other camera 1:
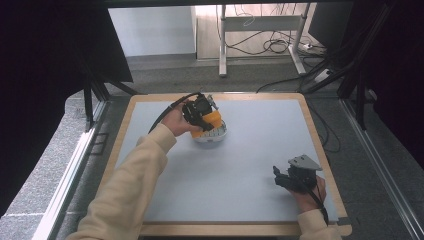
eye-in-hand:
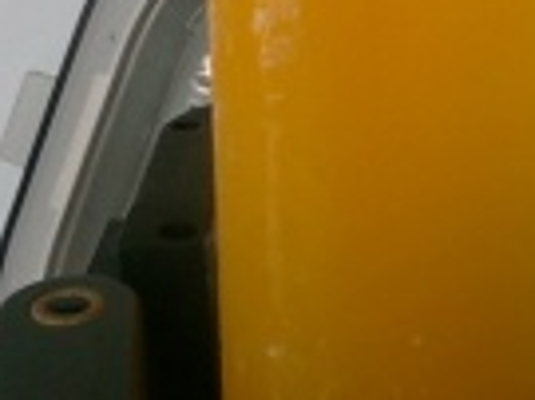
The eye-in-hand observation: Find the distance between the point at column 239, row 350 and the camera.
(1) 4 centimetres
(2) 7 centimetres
2
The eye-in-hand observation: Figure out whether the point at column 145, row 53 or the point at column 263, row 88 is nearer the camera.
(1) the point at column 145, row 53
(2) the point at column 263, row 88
2
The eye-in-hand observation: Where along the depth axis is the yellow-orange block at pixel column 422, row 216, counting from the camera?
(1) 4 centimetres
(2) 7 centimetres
2
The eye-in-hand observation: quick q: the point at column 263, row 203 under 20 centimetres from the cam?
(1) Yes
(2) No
1
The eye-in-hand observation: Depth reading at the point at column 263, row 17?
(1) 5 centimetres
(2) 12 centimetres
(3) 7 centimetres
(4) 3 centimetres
3
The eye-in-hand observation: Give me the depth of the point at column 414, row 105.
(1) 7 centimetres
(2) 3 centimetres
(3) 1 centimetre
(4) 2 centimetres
1
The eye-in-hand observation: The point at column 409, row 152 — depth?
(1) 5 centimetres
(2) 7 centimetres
2
